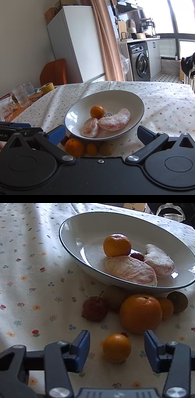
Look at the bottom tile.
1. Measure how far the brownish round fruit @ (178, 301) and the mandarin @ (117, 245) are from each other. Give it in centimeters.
10.8 cm
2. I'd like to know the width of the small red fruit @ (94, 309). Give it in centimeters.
2.9 cm
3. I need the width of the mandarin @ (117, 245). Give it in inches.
1.5 in
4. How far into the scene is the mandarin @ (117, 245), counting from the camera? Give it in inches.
10.3 in
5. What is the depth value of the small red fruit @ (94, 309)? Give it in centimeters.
19.2 cm
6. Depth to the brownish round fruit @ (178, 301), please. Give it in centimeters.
23.3 cm
